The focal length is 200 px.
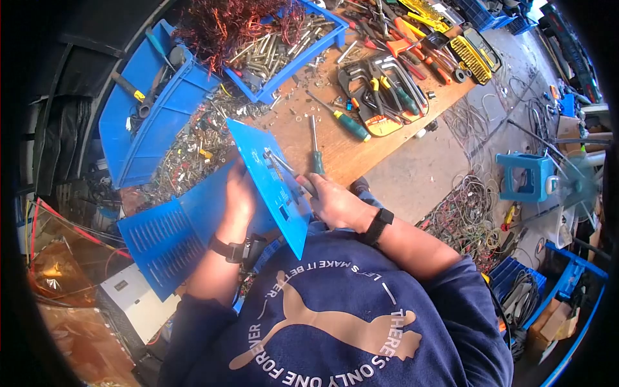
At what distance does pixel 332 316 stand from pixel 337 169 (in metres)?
0.373

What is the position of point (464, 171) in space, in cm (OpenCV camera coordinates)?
(100.9, -14.5, 108.2)

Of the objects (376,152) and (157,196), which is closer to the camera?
(376,152)

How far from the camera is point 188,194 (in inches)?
20.54

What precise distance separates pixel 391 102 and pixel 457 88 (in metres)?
0.251

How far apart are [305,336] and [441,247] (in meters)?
0.221

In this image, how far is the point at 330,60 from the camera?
45.5 centimetres

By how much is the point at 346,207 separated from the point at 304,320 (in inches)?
7.13

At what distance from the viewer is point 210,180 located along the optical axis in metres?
0.518

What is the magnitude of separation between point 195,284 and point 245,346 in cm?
17.3

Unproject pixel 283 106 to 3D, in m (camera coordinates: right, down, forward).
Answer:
(-0.091, -0.228, 0.488)

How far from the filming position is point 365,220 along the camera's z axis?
0.976 ft

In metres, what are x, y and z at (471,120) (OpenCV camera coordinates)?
(1.101, -0.513, 1.026)

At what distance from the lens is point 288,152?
0.506 meters

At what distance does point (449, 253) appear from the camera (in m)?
0.234

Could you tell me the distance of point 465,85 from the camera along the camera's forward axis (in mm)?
424

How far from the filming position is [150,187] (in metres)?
0.535

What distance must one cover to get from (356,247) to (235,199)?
205 mm

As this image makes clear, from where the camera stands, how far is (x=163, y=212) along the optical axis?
0.439m
